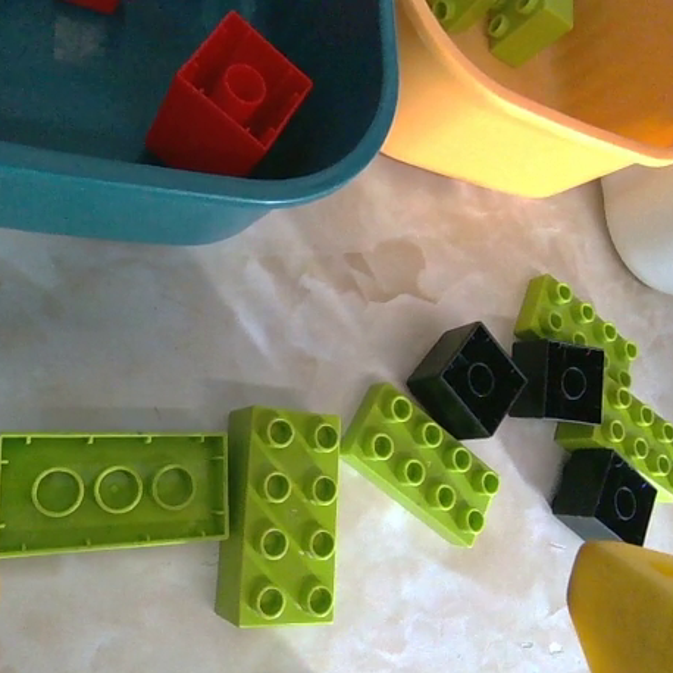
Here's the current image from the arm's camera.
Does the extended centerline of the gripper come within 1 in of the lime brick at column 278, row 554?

no

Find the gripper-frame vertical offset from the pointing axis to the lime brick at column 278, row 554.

down by 2.0 in

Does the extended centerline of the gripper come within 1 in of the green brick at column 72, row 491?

no

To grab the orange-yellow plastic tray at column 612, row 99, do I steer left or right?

right

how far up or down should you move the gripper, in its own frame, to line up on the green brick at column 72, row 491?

down by 1.2 in

